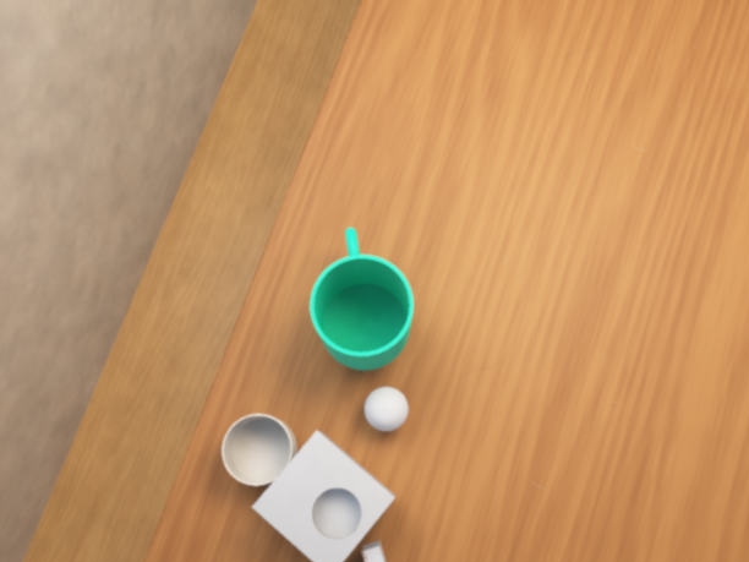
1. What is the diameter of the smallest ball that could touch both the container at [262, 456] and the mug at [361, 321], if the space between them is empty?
About 8 cm.
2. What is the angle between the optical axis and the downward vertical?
About 13 deg.
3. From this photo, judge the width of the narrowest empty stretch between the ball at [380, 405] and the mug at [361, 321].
About 2 cm.
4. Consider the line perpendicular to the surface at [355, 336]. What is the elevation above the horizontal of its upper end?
About 90 deg.
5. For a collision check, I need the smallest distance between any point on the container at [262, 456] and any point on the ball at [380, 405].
About 7 cm.
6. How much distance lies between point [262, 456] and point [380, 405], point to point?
About 12 cm.
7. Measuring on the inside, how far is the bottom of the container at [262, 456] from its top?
About 4 cm.
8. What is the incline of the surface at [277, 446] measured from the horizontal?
About 0 deg.
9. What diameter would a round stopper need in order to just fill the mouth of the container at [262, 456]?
About 6 cm.
